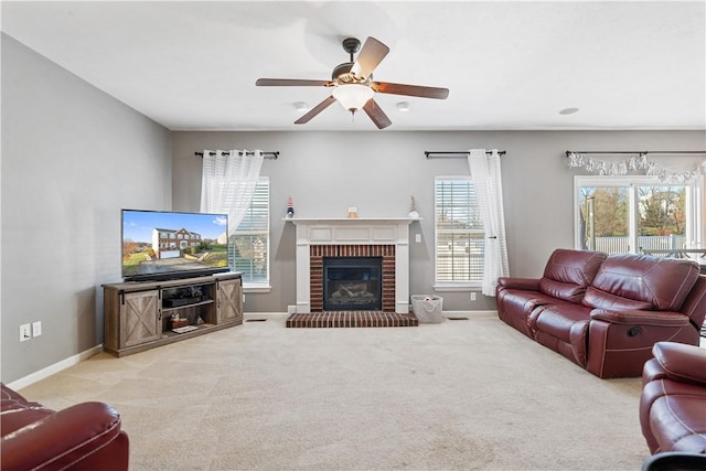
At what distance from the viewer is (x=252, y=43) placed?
2.59m

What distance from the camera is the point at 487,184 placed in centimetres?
468

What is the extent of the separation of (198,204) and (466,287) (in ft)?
13.5

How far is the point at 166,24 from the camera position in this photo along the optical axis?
236cm

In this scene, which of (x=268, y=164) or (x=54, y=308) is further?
(x=268, y=164)

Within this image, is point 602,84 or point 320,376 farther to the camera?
point 602,84

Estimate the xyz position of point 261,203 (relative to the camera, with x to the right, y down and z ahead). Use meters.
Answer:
(-1.34, -0.47, 4.82)

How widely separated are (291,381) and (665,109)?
5.34 metres

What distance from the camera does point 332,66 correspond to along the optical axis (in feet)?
9.62

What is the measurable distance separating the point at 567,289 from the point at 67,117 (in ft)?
17.9

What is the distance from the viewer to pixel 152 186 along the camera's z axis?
4355 millimetres

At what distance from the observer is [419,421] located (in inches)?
81.7

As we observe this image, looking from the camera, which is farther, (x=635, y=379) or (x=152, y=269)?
(x=152, y=269)

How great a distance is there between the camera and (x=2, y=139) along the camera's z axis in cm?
249

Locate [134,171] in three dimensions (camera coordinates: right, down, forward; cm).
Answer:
(-267, -78, 398)

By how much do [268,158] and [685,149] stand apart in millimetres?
6133

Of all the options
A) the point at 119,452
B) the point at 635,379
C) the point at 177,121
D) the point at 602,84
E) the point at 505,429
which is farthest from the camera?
the point at 177,121

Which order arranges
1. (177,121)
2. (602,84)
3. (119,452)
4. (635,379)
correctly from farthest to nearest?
(177,121)
(602,84)
(635,379)
(119,452)

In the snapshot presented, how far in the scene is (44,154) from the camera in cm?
282

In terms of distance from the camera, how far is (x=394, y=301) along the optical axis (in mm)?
4691

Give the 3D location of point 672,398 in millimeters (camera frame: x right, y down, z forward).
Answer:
(1425, 729, 1458)

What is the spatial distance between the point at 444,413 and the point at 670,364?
1238 millimetres

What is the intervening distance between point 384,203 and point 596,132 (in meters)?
3.29
